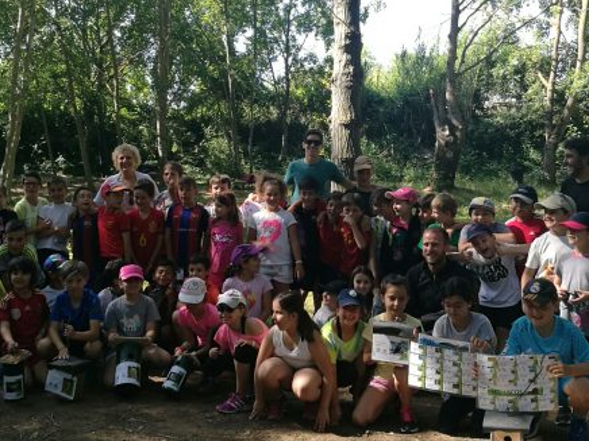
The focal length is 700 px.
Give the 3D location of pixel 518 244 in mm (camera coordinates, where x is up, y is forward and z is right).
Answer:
(-172, 5189, 1642)

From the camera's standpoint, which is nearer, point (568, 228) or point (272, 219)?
point (568, 228)

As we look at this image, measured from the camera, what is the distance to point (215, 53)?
928 inches

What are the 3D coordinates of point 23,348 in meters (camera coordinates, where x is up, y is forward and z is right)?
(-0.93, 5.14, -1.98)

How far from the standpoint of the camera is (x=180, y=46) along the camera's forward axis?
2135cm

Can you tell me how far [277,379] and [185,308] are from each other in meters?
1.00

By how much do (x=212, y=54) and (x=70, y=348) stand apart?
1944cm

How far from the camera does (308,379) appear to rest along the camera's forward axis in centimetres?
454

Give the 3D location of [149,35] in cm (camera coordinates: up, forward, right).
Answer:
(584, 2148, -459)

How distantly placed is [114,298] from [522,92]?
27004mm

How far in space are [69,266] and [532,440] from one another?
3352mm

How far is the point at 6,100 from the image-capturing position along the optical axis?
2060 cm

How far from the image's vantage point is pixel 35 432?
4413 millimetres

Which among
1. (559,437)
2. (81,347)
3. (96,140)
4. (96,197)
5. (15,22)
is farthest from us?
(96,140)

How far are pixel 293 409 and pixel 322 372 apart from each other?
0.54 meters

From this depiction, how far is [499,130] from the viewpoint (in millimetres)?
28306

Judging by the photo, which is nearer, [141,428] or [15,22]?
[141,428]

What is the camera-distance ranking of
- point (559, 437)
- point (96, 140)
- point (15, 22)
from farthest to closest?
point (96, 140) > point (15, 22) > point (559, 437)

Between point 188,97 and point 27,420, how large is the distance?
22.7m

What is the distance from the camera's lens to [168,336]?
536 cm

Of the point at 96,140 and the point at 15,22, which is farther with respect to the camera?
the point at 96,140

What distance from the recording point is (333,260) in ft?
18.6

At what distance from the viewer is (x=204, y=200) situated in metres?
17.9
